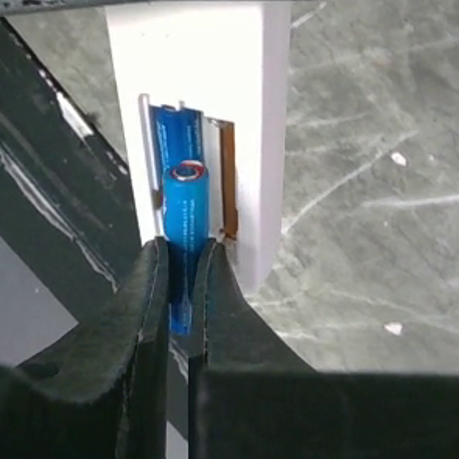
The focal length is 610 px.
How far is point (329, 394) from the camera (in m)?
0.03
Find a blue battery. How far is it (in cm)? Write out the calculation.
Pixel: (175, 125)
Edges: (155, 142), (202, 139)
Apparent size = √((202 − 155)² + (142 − 139)²) = 47 px
Real size ≈ 1.1 cm
Depth = focal length × real size ÷ apparent size = 610 × 1.1 ÷ 47 = 14.3 cm
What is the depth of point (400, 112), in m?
0.30
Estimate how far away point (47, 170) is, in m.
0.39
